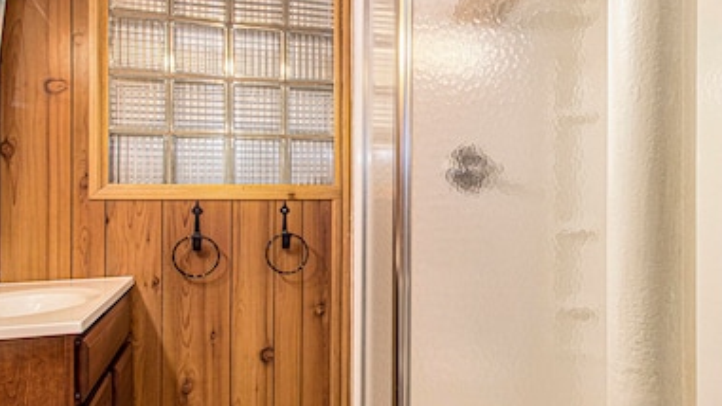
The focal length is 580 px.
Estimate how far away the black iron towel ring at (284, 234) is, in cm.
223.0
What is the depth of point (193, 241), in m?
2.129
